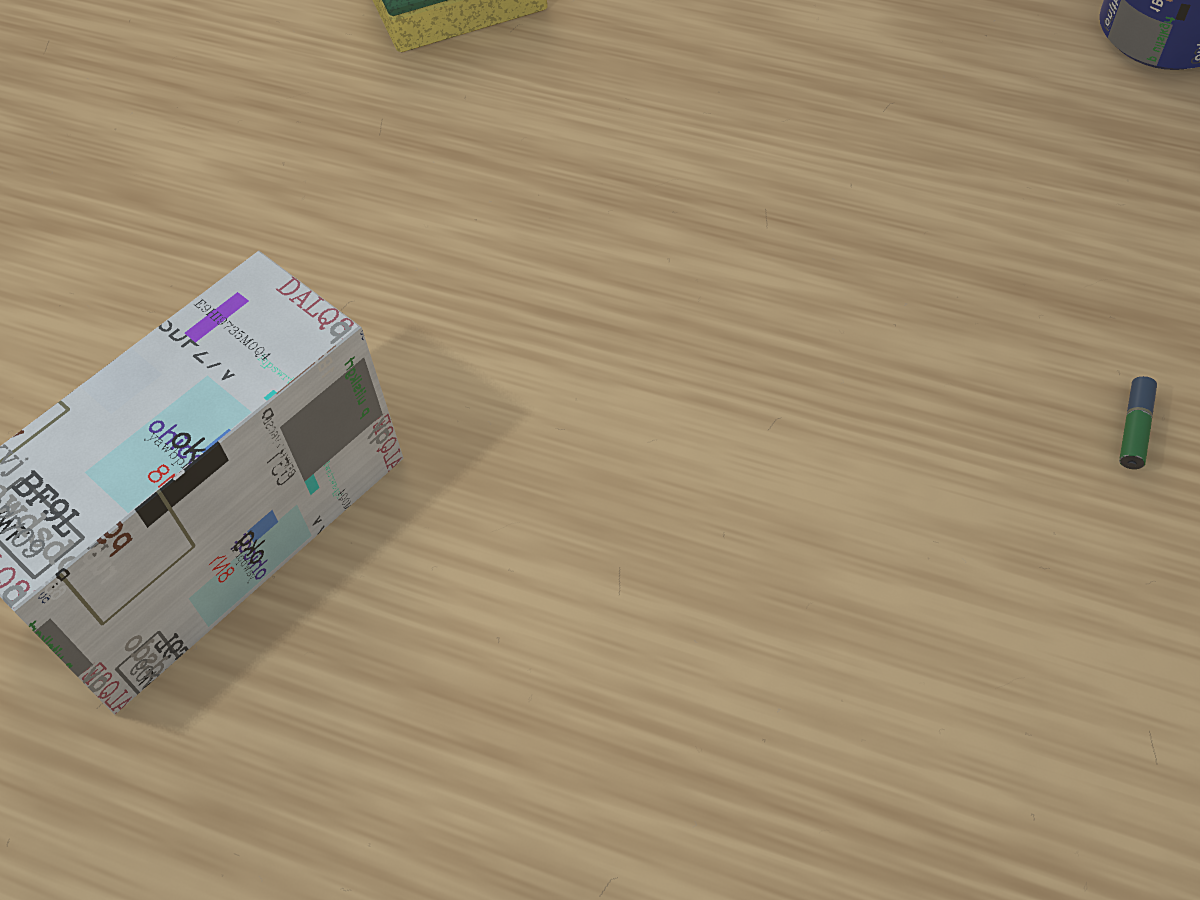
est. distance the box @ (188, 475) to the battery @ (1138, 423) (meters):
0.39
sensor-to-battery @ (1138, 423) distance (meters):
0.55
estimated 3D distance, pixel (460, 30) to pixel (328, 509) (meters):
0.32
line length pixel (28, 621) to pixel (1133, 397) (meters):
0.45
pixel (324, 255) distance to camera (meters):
0.64
